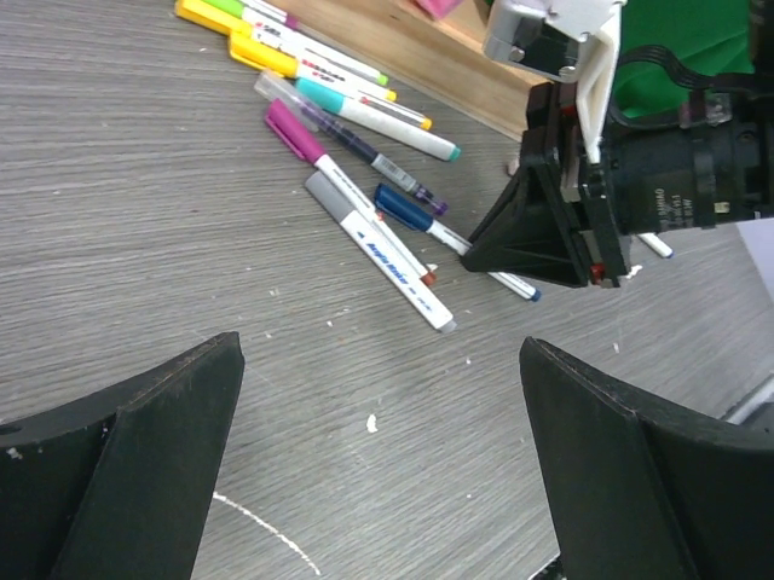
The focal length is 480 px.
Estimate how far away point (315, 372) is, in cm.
24.2
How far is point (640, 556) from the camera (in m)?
0.081
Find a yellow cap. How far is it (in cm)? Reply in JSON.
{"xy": [248, 51], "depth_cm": 27.2}
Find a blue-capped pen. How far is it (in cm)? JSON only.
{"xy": [391, 202], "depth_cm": 29.5}
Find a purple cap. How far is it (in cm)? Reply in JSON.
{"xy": [281, 120], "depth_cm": 27.0}
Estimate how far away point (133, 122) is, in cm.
23.3
